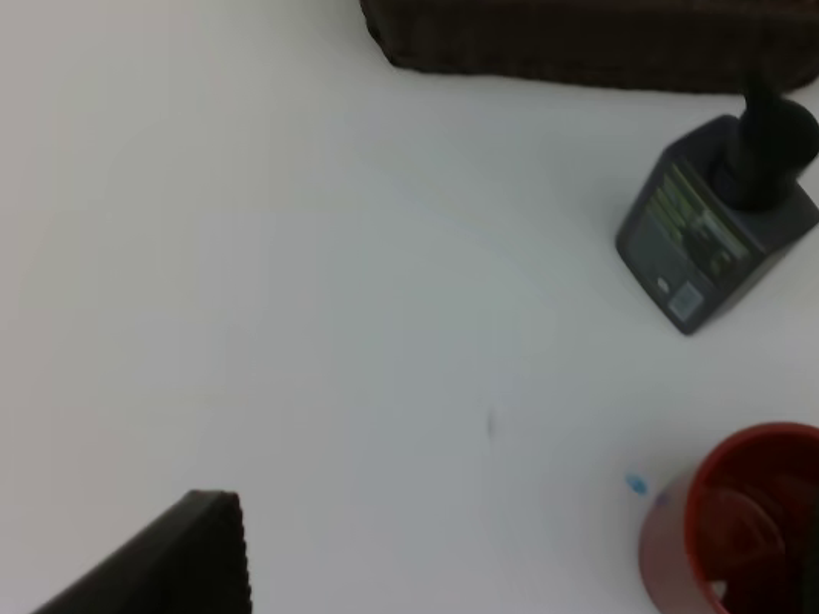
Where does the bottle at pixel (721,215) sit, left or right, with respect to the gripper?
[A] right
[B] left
[A]
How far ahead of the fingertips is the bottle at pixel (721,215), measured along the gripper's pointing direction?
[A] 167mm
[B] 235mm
[B]
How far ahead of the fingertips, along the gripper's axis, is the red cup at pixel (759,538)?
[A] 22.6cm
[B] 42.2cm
[A]
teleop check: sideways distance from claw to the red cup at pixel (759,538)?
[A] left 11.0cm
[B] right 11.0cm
[B]
